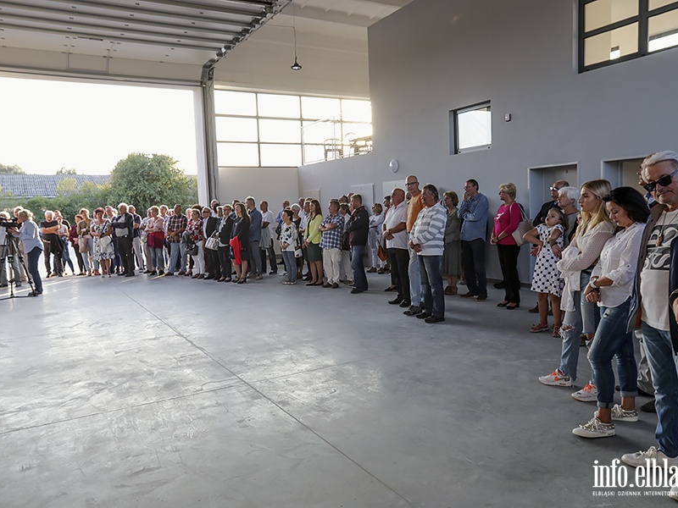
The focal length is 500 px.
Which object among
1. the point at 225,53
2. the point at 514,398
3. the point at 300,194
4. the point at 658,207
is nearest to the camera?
the point at 658,207

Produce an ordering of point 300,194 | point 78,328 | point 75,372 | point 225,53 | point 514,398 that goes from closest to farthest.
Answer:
point 514,398 → point 75,372 → point 78,328 → point 225,53 → point 300,194

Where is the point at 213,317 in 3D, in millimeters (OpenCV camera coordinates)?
(-1765, 904, 7107)

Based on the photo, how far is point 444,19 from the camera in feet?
31.7

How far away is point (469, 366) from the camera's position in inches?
176

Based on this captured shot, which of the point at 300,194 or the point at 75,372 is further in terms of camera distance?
the point at 300,194

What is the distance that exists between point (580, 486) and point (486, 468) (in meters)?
0.46

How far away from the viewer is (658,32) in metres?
6.44

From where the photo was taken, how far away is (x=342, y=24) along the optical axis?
15179 mm

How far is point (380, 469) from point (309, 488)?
16.5 inches

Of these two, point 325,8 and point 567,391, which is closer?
point 567,391

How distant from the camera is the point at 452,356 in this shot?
15.8 feet

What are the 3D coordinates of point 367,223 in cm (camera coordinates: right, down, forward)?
(49, -52, 863)

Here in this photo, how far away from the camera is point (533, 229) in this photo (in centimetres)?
548

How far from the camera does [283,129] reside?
54.7 feet

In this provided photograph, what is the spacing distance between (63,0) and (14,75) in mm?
4620

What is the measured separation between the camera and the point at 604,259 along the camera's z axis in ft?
10.2

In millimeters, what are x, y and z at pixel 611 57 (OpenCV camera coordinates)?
(3868, -2796, 7057)

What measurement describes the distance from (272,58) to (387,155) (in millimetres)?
6539

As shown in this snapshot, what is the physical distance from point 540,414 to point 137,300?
7.33 m

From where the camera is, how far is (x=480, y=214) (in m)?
8.16

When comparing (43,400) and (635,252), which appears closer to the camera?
(635,252)

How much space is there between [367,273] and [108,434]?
8.60 metres
